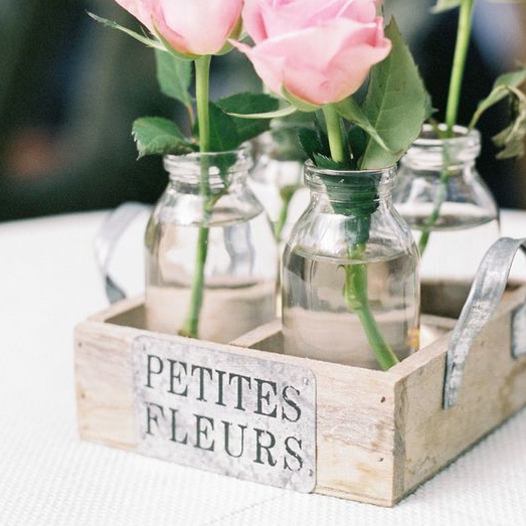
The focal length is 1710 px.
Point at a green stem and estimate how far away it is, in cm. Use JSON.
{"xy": [206, 200], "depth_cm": 67.3}
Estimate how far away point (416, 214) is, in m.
0.716
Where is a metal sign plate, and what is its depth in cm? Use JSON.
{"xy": [224, 411], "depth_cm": 65.3}
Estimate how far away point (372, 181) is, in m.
0.626
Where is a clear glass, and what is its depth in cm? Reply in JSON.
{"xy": [350, 274], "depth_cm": 62.9}
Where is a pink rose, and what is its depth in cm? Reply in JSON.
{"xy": [314, 32], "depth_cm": 57.2}
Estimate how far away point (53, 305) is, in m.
0.866
